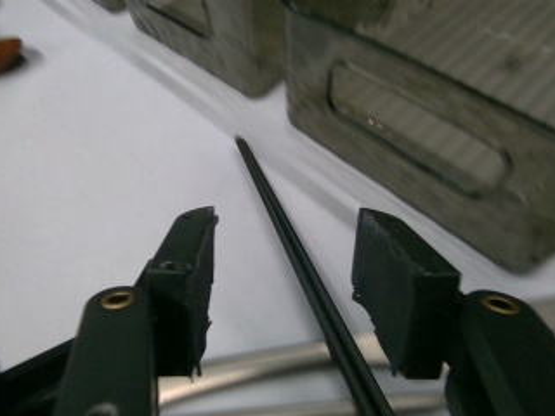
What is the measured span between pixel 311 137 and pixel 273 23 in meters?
0.068

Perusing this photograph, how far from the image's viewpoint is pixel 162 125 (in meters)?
0.241

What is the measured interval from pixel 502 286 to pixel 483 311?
0.125 m

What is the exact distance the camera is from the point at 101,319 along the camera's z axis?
6.0cm

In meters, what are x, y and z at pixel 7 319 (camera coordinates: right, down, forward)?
(-0.135, 0.056, 0.178)

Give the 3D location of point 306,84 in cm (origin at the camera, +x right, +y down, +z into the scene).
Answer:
(1.4, -6.3, 19.2)

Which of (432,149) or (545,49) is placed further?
(545,49)

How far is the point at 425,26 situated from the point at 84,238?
10.41 inches

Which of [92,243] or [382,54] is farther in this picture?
[92,243]

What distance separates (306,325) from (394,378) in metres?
0.041

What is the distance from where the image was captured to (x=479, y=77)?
0.242m

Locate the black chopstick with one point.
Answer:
(297, 260)

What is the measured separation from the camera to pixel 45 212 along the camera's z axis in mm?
211

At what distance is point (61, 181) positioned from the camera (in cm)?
22.3

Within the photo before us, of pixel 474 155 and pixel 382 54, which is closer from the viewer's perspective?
pixel 382 54

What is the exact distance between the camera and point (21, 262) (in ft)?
0.638

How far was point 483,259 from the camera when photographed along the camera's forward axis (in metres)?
0.181

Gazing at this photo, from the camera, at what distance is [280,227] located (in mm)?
193
